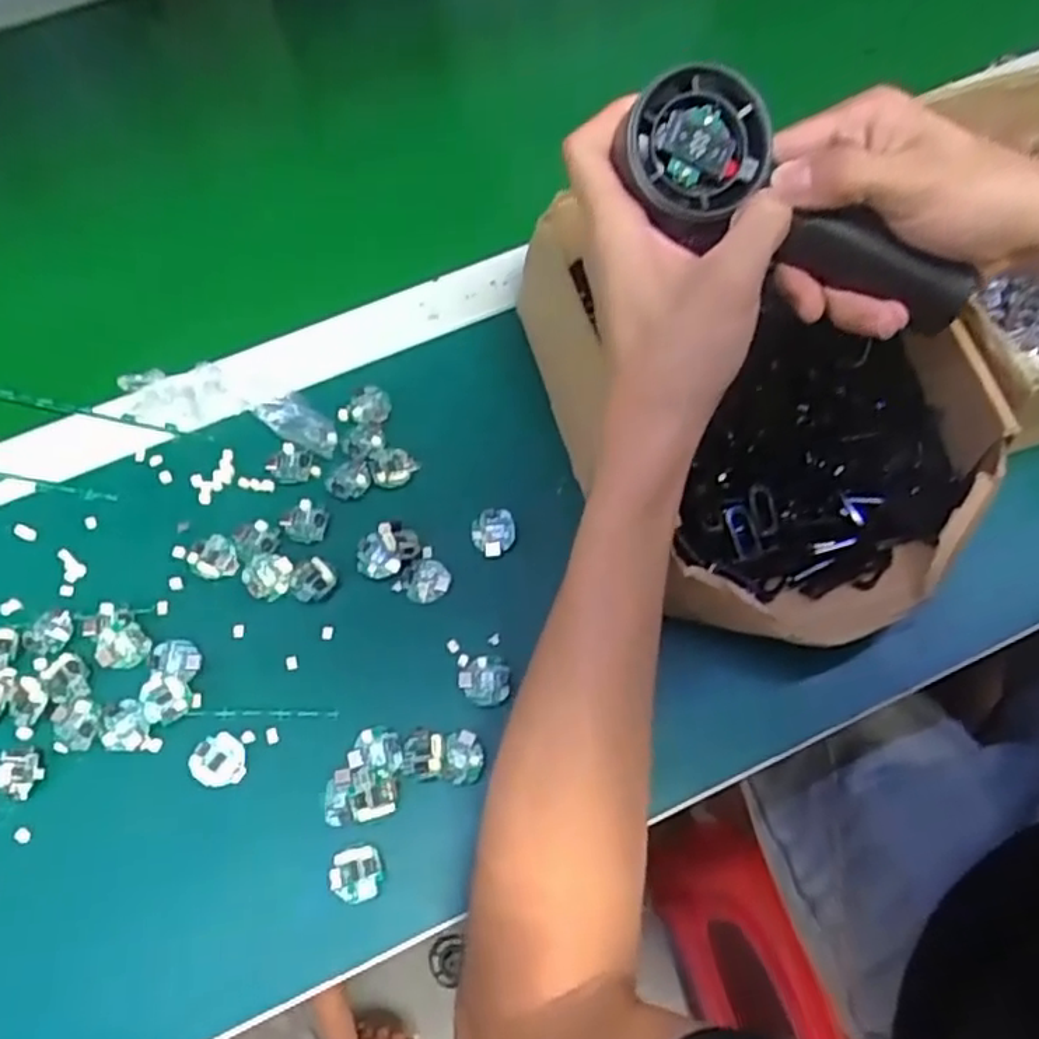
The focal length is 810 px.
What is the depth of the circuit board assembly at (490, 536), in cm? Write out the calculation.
Edges: (492, 508), (492, 558)
Real span ~ 2.6 cm
Span in the image = 558 - 508 = 50 px
Depth = focal length * real span / span in the image = 810 * 2.6 / 50 = 42.1 cm
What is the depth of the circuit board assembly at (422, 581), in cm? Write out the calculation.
Edges: (440, 561), (411, 601)
Real span ~ 2.5 cm
Span in the image = sqrt((440 - 411)**2 + (601 - 561)**2) = 49 px
Depth = focal length * real span / span in the image = 810 * 2.5 / 49 = 41.3 cm
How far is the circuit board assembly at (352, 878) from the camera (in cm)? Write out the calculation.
Edges: (356, 846), (356, 905)
Real span ~ 2.6 cm
Span in the image = 905 - 846 = 59 px
Depth = focal length * real span / span in the image = 810 * 2.6 / 59 = 35.7 cm
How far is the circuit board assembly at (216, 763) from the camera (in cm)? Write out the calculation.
Edges: (188, 760), (246, 760)
Real span ~ 2.7 cm
Span in the image = 246 - 188 = 58 px
Depth = focal length * real span / span in the image = 810 * 2.7 / 58 = 37.7 cm
